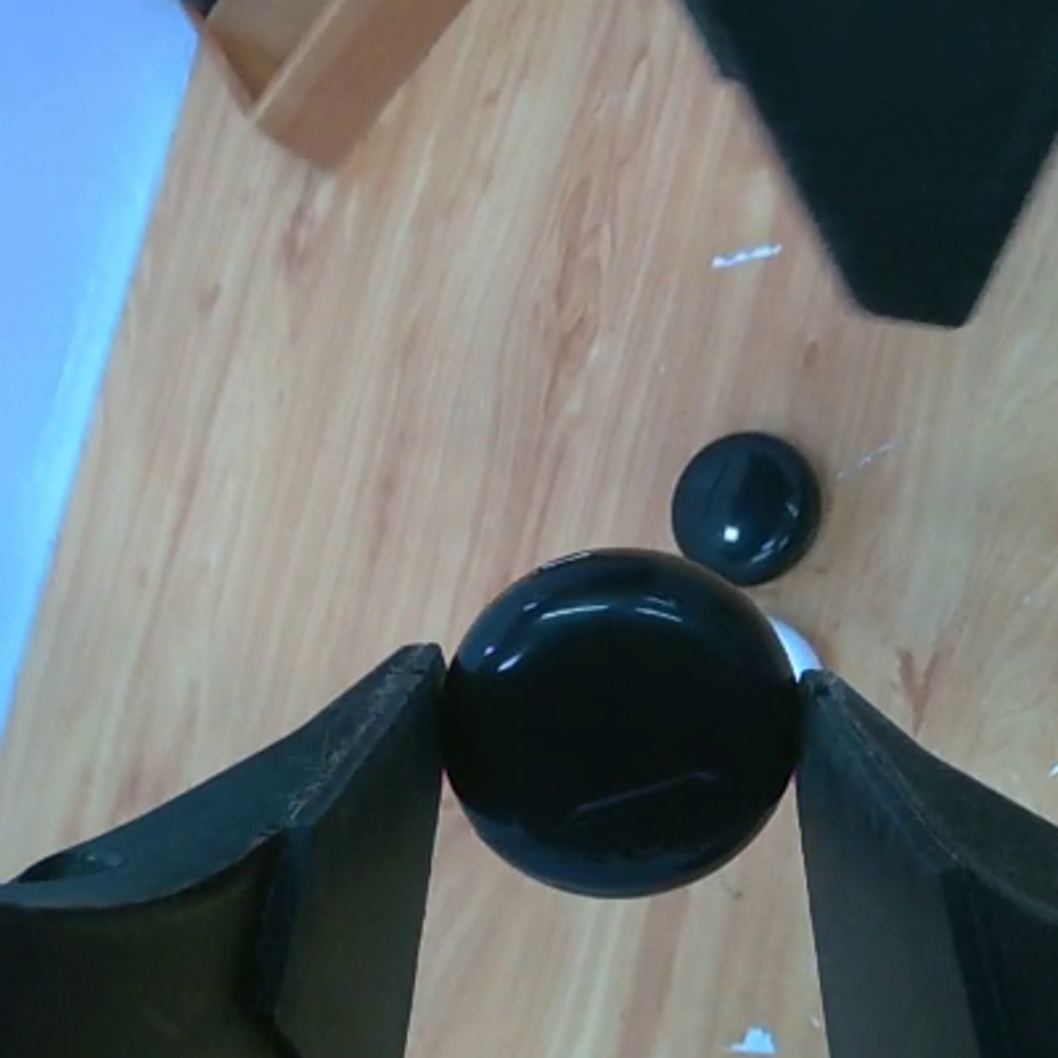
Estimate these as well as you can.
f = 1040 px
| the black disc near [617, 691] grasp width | 4.6cm. |
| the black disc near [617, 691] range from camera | 13.1cm. |
